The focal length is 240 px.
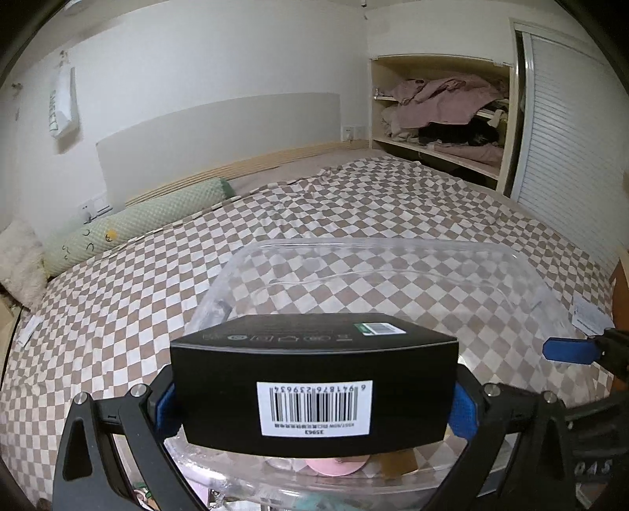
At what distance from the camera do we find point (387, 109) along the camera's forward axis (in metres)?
1.107

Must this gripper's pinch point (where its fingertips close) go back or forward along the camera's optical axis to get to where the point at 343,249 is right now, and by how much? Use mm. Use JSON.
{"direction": "forward", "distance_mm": 148}

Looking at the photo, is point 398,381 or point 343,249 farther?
point 343,249

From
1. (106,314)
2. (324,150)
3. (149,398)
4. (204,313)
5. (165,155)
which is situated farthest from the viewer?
(324,150)

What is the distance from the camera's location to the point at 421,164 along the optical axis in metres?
1.011

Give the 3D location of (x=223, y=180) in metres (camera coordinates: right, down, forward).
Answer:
(-0.371, -0.372, 0.917)

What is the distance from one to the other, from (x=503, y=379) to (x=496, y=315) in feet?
0.487

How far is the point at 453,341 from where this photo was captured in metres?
0.073

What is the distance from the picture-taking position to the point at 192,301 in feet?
1.581

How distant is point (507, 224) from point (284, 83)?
3.526 ft

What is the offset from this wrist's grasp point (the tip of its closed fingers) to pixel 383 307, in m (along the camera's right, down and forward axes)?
(0.136, 0.039, 0.315)

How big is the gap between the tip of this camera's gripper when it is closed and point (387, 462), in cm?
24.4

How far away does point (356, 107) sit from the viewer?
3.590 feet

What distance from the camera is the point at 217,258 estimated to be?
23.66 inches

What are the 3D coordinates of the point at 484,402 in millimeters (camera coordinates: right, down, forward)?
(58, 45, 57)

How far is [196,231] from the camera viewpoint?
71.8cm

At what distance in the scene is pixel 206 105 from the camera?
2.407 feet

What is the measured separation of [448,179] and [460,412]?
103.5 cm

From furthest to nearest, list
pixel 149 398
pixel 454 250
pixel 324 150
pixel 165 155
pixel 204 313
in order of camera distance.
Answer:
pixel 324 150, pixel 165 155, pixel 454 250, pixel 204 313, pixel 149 398

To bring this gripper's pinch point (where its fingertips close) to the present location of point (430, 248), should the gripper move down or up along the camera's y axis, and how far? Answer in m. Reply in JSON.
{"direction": "up", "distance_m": 0.059}

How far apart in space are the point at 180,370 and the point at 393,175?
1064 millimetres

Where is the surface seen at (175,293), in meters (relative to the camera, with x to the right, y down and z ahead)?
(-0.323, 0.057, 0.504)

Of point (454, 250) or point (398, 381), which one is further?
point (454, 250)

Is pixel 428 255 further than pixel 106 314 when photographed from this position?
No

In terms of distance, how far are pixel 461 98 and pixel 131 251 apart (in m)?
1.444

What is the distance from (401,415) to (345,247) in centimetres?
22.1

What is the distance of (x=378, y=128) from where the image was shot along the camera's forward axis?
121.4 centimetres
